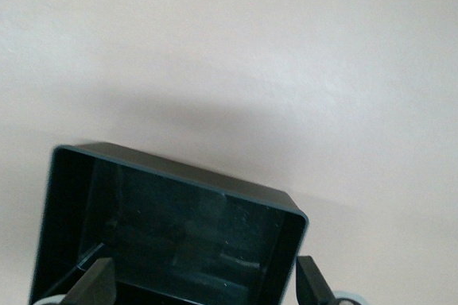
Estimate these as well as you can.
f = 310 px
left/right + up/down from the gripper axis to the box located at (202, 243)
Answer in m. left: 0.023m, down: 0.121m
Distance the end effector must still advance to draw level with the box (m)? 0.300m
